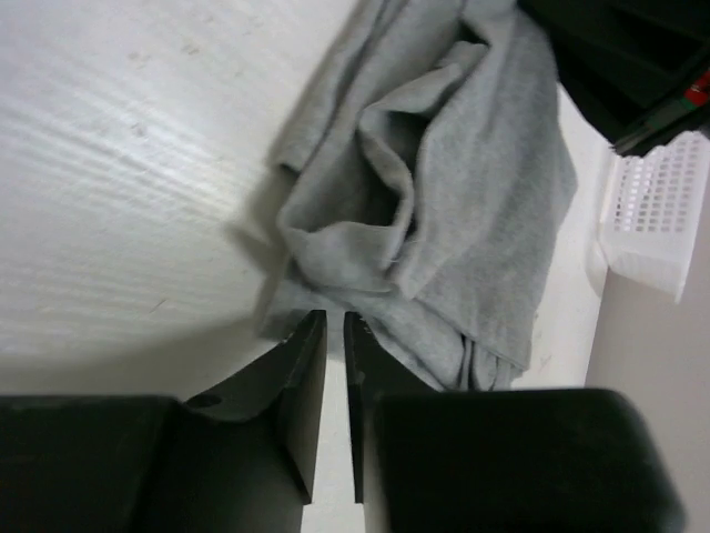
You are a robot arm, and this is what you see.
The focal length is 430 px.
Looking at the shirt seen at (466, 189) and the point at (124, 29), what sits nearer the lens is the point at (124, 29).
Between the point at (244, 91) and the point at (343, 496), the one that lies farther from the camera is the point at (343, 496).
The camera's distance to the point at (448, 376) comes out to 21 centimetres.
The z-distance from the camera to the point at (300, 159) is 14 centimetres.
